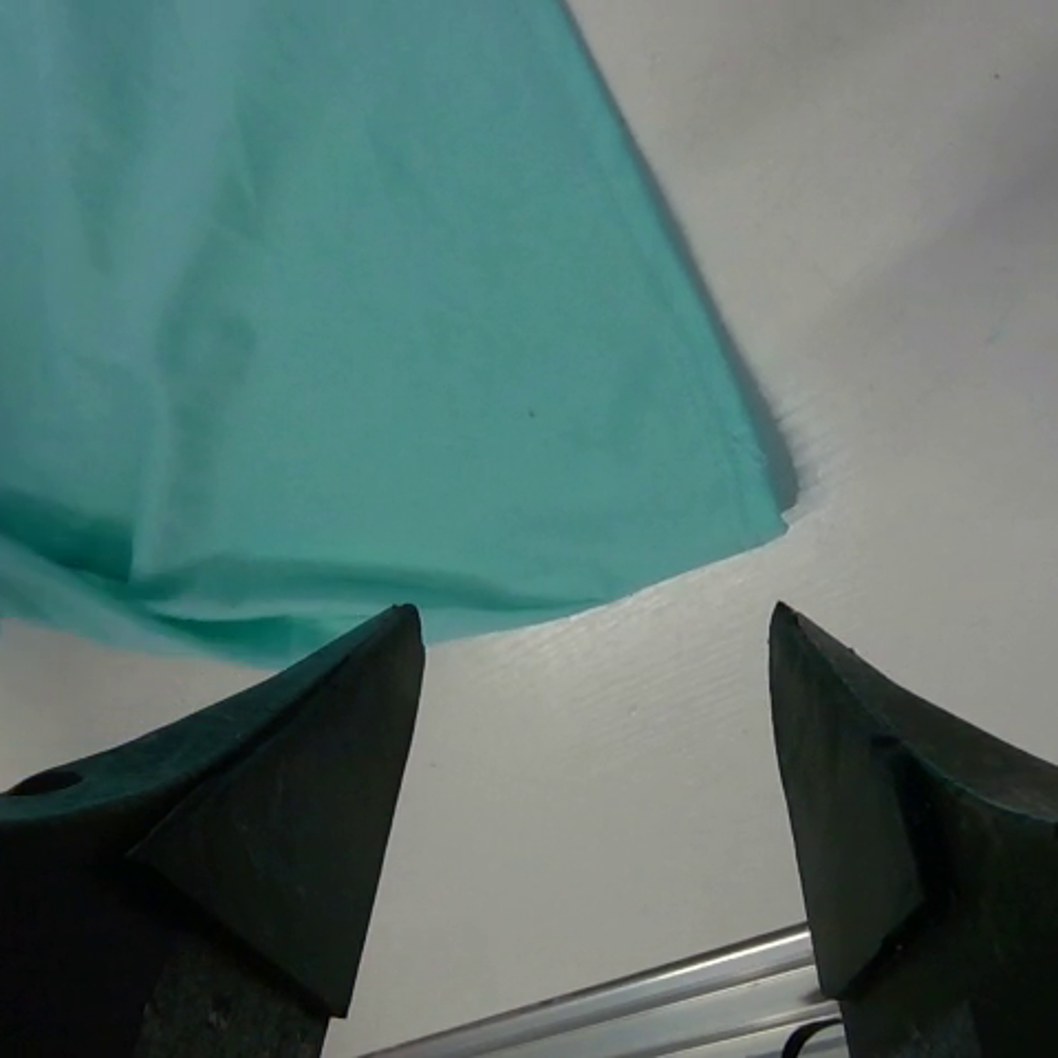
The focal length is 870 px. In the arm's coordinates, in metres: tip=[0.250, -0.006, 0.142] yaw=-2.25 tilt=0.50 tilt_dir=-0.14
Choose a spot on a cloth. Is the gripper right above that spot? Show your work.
Cloth: pixel (307, 325)
Going straight down, the gripper lands at: (727, 402)
Offset right in the picture ~ -0.142 m
Offset up in the picture ~ 0.017 m
Picture right, in the arm's axes = (cos(yaw), sin(yaw)) = (cos(-2.25), sin(-2.25)) = (-0.628, -0.778)
Picture up, in the arm's axes = (-sin(yaw), cos(yaw)) = (0.778, -0.628)
Move = offset right * picture right + offset up * picture up = -0.142 * (-0.628, -0.778) + 0.017 * (0.778, -0.628) = (0.102, 0.100) m
Target = tip + move = (0.250, -0.006) + (0.102, 0.100) = (0.352, 0.094) m
Length of the move = sqrt(0.102**2 + 0.100**2) = 0.143 m
Lined up (within 0.02 m)? 0.143 >= 0.02, so no
